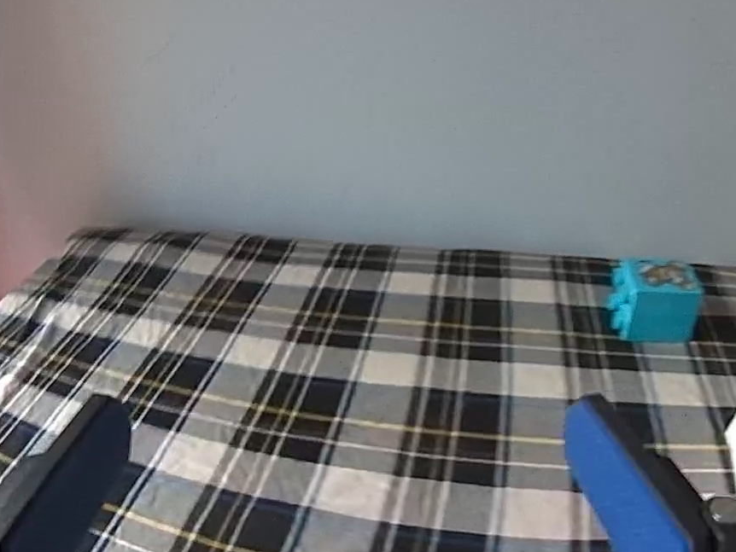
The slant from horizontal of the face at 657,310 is 85 deg.
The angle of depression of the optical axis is 33 deg.
